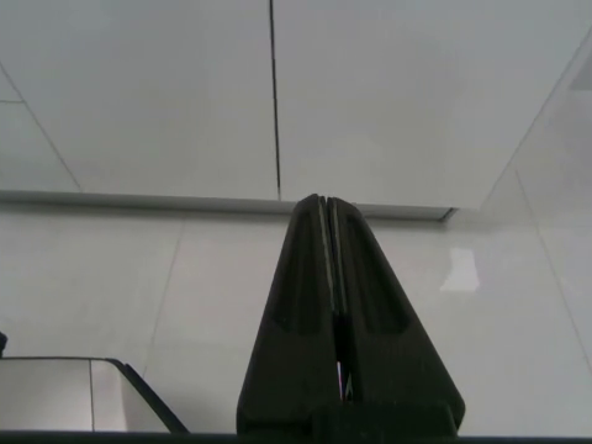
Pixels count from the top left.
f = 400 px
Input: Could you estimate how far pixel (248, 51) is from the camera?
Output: approximately 54.8 cm
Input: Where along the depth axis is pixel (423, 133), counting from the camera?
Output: approximately 66.3 cm
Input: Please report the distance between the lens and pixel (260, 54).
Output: approximately 55.2 cm
